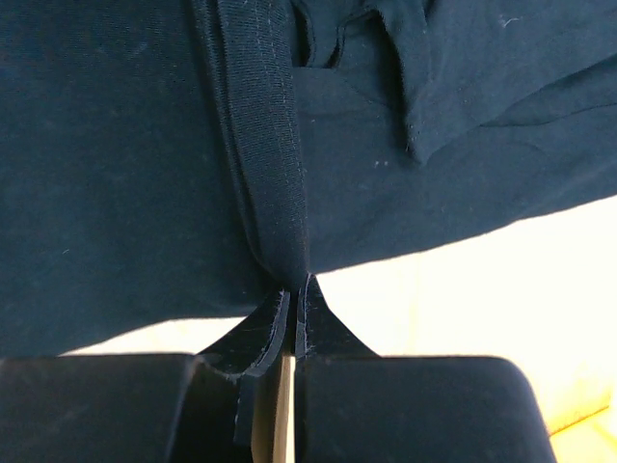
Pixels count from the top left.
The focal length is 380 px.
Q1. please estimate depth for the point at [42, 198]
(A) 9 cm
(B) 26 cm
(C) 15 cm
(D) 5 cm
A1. C

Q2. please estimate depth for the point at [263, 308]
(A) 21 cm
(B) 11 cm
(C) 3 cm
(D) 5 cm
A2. B

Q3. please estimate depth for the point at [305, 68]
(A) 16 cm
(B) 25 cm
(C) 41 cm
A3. A

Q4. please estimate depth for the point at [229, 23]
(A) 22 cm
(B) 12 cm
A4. B

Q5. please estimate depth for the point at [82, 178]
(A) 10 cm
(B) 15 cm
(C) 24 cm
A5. B

